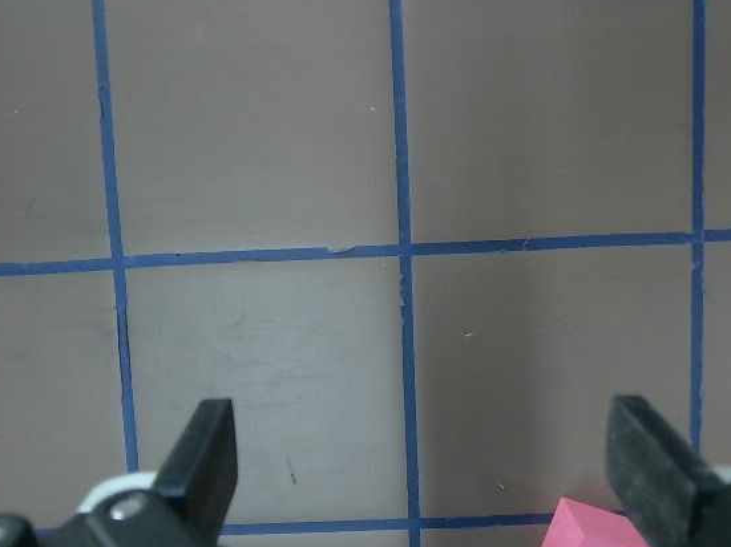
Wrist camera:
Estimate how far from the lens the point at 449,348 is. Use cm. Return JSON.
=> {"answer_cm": 51.5}
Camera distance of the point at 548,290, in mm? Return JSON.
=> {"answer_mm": 507}
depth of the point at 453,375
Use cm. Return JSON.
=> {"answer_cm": 51.7}
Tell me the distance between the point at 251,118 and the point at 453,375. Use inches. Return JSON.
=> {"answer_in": 10.5}
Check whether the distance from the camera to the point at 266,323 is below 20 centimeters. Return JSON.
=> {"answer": false}
